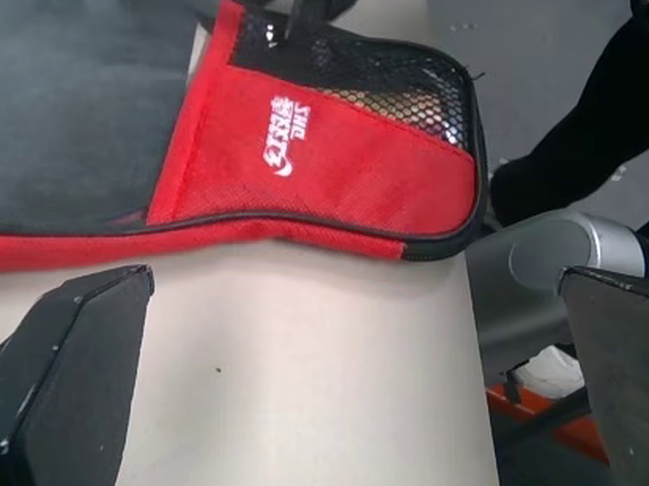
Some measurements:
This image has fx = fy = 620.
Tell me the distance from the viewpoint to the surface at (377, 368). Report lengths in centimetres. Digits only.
21.0
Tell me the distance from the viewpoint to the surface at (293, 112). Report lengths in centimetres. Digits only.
23.7
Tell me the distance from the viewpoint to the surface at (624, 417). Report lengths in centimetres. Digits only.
8.6
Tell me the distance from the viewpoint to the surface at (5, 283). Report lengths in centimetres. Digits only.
18.8
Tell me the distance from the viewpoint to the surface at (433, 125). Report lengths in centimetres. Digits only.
25.5
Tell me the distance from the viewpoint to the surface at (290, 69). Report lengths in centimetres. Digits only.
24.9
